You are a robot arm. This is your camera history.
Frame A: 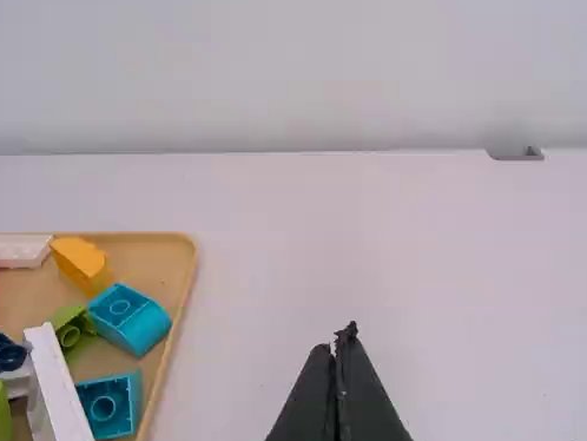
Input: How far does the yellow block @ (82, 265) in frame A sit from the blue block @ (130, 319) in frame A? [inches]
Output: 2.6 in
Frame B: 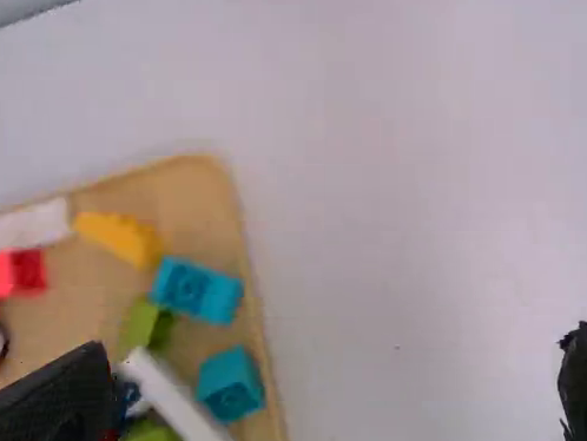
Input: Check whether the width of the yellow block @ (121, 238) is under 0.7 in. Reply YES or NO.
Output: NO
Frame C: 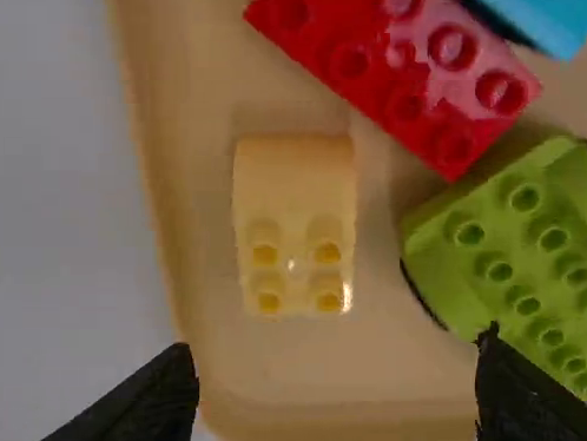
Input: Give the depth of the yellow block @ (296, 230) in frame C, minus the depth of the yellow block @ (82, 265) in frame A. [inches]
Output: -8.4 in
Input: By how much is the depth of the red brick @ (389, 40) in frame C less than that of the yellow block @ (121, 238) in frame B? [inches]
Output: 8.3 in
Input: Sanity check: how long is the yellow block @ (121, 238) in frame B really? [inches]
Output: 2.4 in
